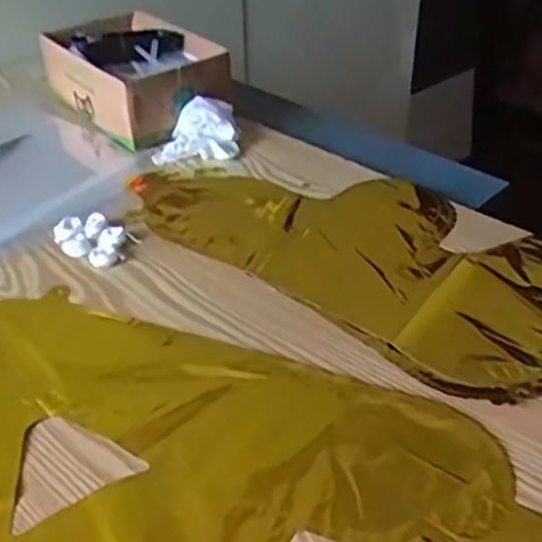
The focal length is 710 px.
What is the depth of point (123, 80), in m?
0.71
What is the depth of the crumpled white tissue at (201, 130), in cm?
68.6
